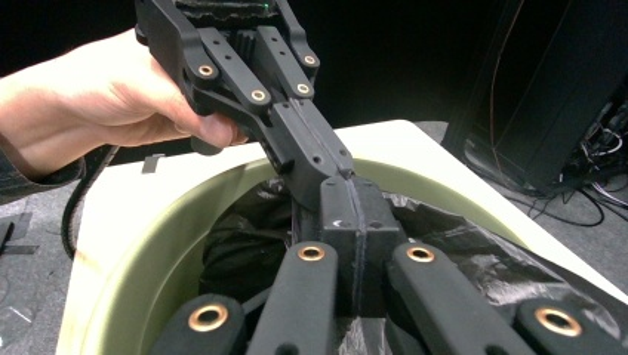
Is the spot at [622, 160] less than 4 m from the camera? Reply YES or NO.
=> YES
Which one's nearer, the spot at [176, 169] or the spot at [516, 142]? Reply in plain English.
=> The spot at [176, 169] is the nearer one.
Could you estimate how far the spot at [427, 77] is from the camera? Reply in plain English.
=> Its depth is about 1.43 m.
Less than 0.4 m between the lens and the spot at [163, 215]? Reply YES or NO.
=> YES
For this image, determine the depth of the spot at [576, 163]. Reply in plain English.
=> Roughly 1.46 m from the viewpoint.
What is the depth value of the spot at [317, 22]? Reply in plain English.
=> I'd estimate 1.13 m.
